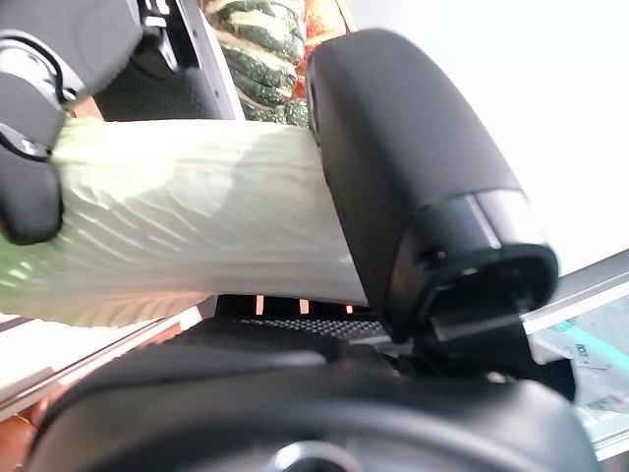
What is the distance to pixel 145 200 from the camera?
0.330 ft

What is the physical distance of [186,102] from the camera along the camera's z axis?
0.17 m

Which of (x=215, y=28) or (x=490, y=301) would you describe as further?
(x=215, y=28)

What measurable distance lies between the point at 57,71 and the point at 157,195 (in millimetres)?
64

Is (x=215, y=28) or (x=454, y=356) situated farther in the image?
(x=215, y=28)

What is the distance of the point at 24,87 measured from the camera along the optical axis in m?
0.10

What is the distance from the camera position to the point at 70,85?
114 mm

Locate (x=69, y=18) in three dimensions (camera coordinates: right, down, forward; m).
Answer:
(-0.092, -0.080, 0.112)

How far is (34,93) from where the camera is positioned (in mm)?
103

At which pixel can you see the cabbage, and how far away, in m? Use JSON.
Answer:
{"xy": [188, 217], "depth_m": 0.099}

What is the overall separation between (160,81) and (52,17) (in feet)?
0.20

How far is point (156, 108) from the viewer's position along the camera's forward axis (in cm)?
17.8

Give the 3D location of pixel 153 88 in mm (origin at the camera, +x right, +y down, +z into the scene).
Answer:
(-90, -80, 171)

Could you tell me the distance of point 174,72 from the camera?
161mm

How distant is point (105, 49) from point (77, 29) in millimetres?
11

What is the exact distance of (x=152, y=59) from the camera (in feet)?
0.53

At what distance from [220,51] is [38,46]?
280 millimetres
